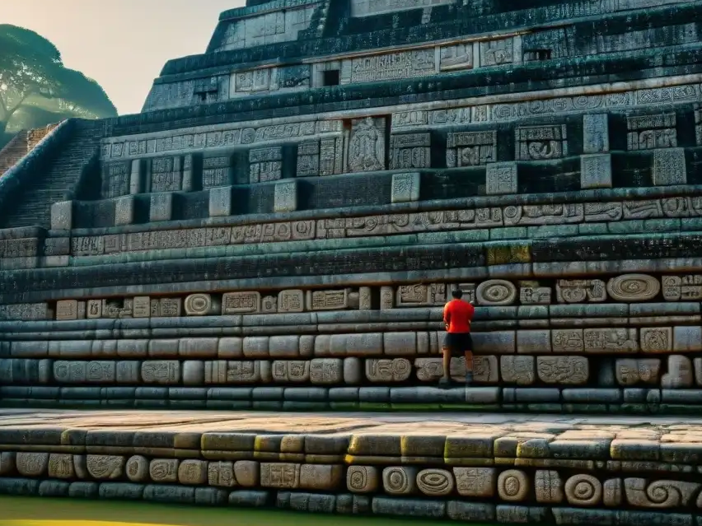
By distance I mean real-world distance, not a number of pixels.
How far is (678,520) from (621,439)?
0.61 metres

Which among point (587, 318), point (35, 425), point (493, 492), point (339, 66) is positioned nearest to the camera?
point (493, 492)

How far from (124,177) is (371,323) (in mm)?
5127

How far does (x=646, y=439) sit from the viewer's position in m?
4.88

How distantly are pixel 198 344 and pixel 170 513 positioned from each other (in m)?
4.51

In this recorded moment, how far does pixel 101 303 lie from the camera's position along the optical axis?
35.0 feet

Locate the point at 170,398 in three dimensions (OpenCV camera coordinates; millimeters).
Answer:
(-2107, 1583, 9801)

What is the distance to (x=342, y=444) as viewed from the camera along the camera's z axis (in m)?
5.35

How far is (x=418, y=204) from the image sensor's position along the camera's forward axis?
9628 millimetres

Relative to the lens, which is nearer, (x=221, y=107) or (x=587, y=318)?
(x=587, y=318)

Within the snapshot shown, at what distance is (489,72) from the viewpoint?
10.6 meters

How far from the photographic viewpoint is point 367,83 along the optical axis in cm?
1158

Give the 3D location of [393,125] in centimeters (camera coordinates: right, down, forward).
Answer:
(55, -179, 1078)

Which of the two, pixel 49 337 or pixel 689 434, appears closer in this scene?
pixel 689 434

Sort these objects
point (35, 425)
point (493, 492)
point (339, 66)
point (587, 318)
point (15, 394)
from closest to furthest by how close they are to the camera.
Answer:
point (493, 492) → point (35, 425) → point (587, 318) → point (15, 394) → point (339, 66)

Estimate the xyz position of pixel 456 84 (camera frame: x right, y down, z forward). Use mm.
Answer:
(1374, -2321, 10732)

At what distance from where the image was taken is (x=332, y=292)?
9447 mm

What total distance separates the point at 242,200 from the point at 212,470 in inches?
226

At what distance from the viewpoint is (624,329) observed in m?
8.09

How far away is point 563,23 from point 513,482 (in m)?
9.01

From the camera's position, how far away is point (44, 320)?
1088cm

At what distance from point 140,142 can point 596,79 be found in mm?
6573

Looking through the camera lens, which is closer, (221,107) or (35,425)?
(35,425)
